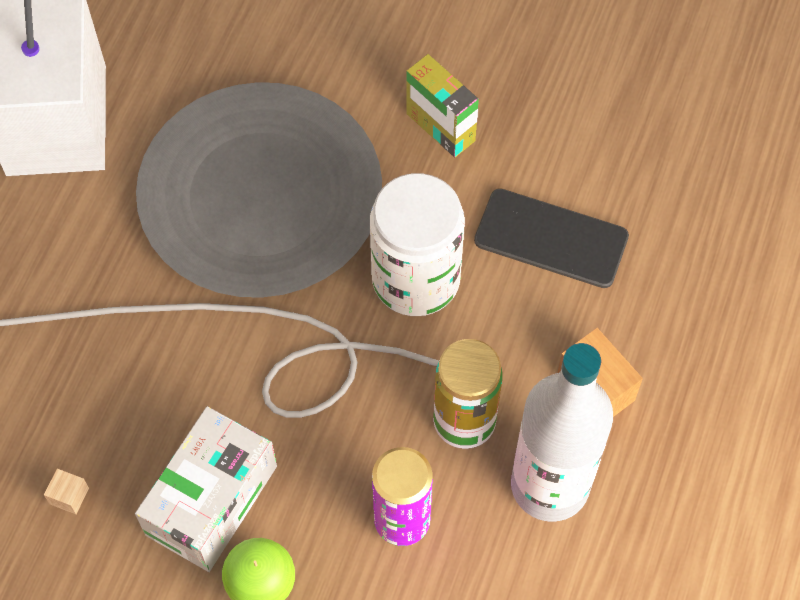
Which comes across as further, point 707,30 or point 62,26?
point 707,30

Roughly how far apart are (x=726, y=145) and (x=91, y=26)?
677mm

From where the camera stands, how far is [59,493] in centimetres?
151.4

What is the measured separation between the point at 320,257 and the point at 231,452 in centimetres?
24.9

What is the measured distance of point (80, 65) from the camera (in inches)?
62.63

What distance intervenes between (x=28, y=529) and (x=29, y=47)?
1.549 ft

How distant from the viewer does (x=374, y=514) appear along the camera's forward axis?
1.495 metres

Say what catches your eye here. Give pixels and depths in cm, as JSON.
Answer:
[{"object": "plate", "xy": [258, 189], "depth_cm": 168.0}, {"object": "can", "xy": [402, 496], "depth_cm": 140.1}]

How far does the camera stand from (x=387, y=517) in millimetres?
1448

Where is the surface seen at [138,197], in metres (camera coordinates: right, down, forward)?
(-0.270, -0.106, 1.659)

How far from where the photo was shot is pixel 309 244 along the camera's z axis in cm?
165.0

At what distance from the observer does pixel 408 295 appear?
1.574 meters

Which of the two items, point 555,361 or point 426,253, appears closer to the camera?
point 426,253

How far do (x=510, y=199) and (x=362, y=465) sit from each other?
325 mm

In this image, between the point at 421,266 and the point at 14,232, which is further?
the point at 14,232

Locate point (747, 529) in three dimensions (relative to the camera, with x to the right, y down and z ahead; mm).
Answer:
(330, 218, 1527)

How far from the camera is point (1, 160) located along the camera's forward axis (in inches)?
65.39

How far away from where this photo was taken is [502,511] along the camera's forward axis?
5.036 ft
